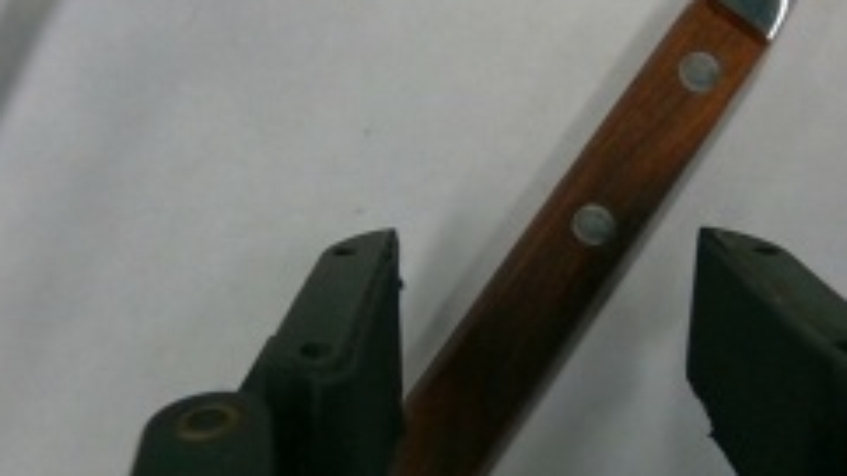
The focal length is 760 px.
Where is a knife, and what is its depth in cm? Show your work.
Pixel: (474, 397)
Edge pixels: (581, 151), (659, 204)
Span in pixels = √((659 − 581)² + (204 − 151)²) = 94 px
Physical span ≈ 1.4 cm
Depth = focal length × physical span ÷ span in pixels = 760 × 1.4 ÷ 94 = 11.3 cm
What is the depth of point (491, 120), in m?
0.12
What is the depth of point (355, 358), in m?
0.07
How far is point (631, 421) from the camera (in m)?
0.12
